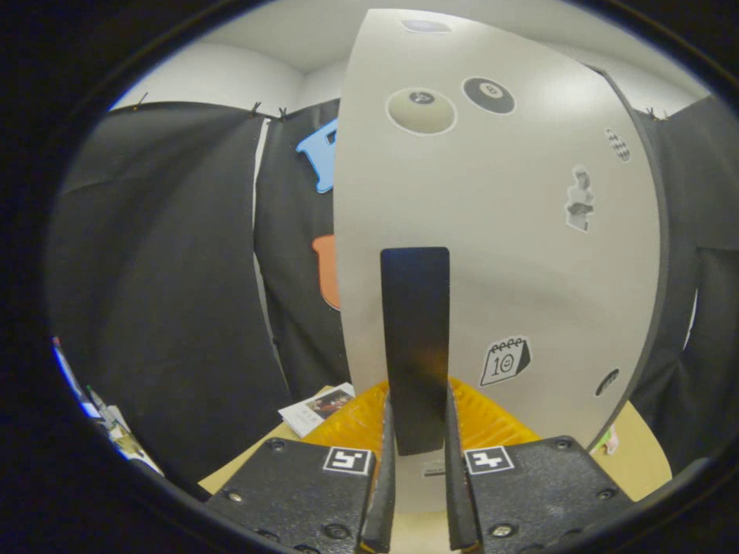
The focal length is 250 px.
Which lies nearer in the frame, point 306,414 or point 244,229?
point 306,414

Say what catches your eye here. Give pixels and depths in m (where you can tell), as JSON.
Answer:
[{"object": "long dark handle", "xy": [416, 342]}, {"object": "shoe cabinet door", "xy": [518, 255]}, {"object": "tan tabletop", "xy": [640, 456]}, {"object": "printed leaflet", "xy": [318, 406], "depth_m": 0.645}]

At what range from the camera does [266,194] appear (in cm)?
95.8

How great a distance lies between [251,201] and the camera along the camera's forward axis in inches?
37.24

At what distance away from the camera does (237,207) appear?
88.0 cm

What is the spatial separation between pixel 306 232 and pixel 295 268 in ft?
0.523

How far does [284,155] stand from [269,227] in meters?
0.367

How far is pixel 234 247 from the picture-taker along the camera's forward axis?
87.7cm

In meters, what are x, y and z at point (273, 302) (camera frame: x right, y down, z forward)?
(-0.398, 0.115, 0.988)

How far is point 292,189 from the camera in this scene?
0.929 meters

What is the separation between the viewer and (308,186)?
2.987 ft

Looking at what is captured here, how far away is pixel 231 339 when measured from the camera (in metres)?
0.845

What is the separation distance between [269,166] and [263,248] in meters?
0.417

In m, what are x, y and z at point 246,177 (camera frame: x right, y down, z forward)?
(-0.543, -0.474, 0.898)

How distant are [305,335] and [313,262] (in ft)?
1.074

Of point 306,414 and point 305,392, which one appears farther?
point 305,392

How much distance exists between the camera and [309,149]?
35.67 inches
